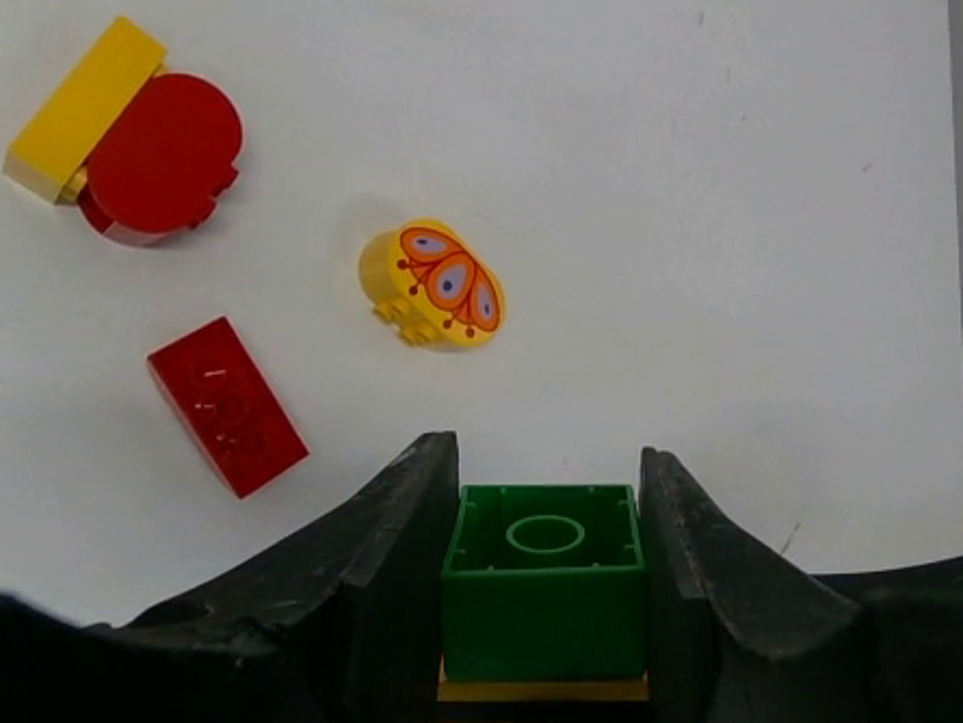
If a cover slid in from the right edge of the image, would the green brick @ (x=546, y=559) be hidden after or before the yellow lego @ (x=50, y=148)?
before
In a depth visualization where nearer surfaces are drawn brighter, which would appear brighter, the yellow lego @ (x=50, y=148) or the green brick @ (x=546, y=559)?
the green brick
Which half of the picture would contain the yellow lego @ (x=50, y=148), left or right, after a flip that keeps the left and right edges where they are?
left
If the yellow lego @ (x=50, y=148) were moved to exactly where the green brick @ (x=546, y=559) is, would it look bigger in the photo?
yes
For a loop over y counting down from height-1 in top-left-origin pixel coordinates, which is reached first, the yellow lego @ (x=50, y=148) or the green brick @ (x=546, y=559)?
the green brick
